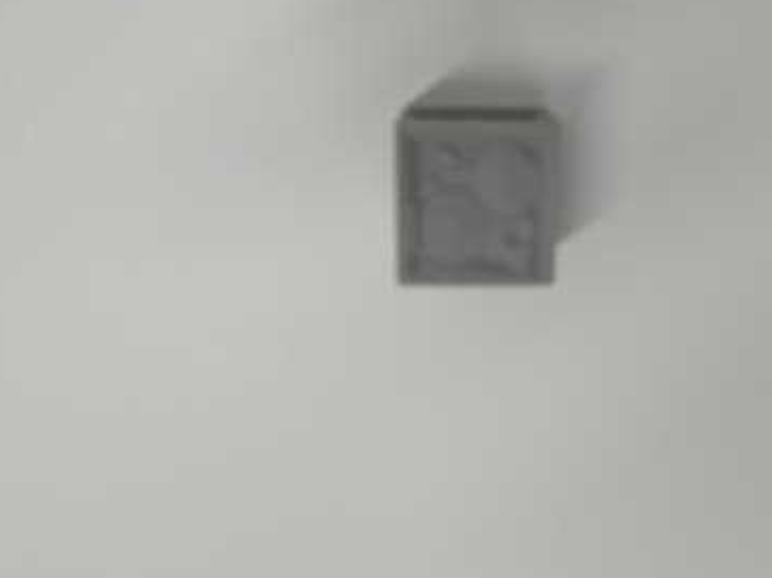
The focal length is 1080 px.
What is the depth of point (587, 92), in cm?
39.6
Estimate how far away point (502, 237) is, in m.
0.360
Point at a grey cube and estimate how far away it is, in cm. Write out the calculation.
Pixel: (478, 180)
Edges: (397, 196), (555, 196)
Apparent size = 555 - 397 = 158 px
True size ~ 5.2 cm
Depth = focal length * true size / apparent size = 1080 * 5.2 / 158 = 35.5 cm
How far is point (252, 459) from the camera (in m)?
0.441
